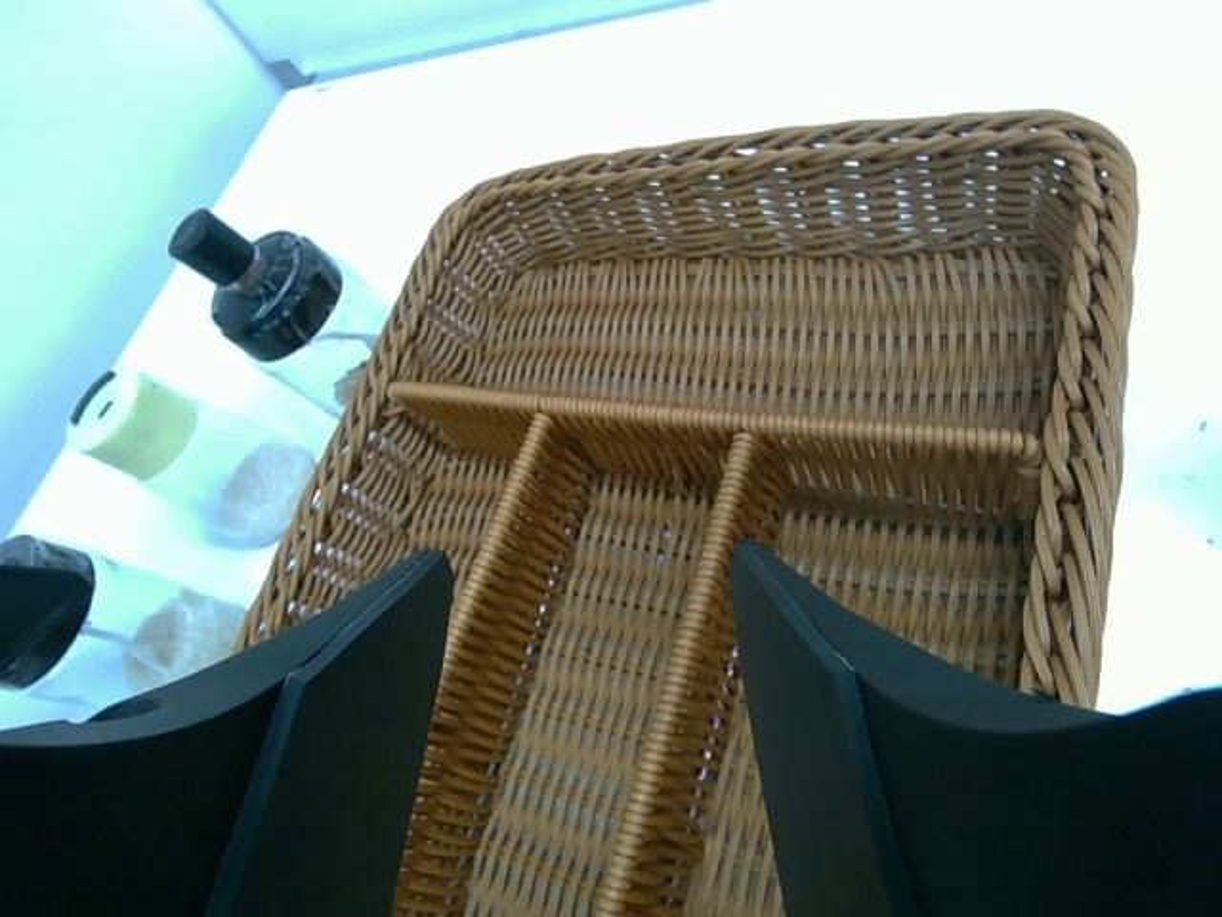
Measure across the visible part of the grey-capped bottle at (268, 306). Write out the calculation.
Actual size ≈ 5.7 cm
Edge pixels: (241, 347), (312, 241)
Size in pixels = √((312 - 241)² + (347 - 241)²) = 128 px
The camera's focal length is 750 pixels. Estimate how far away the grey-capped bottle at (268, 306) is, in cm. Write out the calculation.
Depth = focal length × actual size / size in pixels = 750 × 5.7 / 128 = 33.4 cm
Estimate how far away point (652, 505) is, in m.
0.31
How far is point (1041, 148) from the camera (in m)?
0.25
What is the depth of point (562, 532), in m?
0.31
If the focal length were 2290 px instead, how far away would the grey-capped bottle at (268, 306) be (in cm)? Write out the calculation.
Depth = focal length × actual size / size in pixels = 2290 × 5.7 / 128 = 102.0 cm
